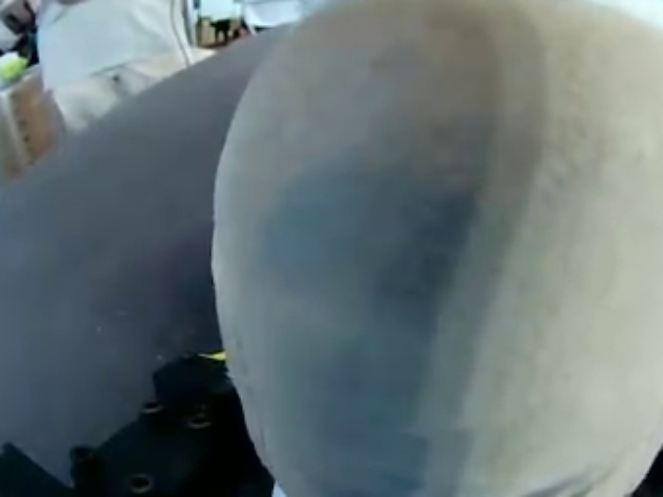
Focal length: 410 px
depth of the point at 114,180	28.2cm
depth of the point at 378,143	4.1cm
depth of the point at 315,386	4.9cm
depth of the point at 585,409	3.8cm
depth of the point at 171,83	49.7cm
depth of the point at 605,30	3.3cm
